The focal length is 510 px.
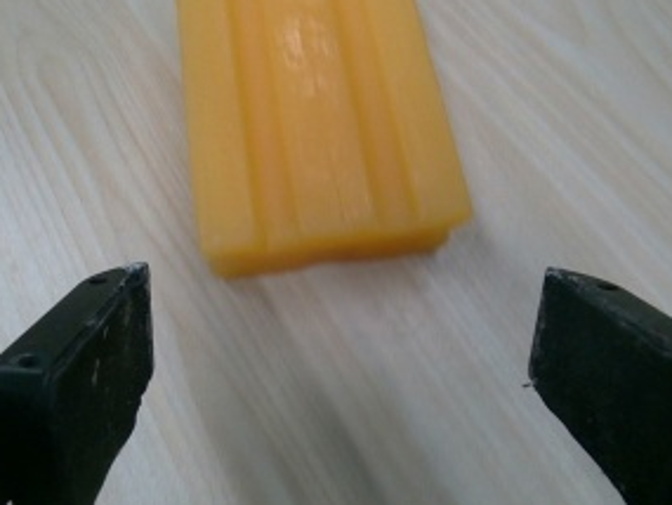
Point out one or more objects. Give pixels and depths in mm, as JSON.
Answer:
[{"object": "block", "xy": [319, 114], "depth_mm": 142}]

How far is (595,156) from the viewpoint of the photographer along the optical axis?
17.5 centimetres

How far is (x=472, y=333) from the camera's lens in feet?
0.513

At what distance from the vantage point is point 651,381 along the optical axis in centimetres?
7.1

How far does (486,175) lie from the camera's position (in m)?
0.171

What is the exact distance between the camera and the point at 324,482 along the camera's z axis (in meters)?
0.141

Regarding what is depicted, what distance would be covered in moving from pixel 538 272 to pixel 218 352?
10.0cm

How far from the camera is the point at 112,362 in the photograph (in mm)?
74

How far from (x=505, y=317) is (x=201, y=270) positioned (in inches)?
3.67

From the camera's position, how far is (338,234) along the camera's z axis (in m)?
0.135

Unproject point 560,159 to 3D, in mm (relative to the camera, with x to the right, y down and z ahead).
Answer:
(73, -31, 174)

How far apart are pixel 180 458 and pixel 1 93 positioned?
5.40 inches

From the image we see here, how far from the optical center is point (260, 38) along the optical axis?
0.147 m

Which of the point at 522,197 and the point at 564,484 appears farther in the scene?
the point at 522,197

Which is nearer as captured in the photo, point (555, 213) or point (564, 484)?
point (564, 484)

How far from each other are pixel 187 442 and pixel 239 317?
3.8cm

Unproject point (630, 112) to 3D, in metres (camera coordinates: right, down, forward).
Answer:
(0.099, -0.047, 0.181)

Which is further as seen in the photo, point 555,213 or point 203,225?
point 555,213
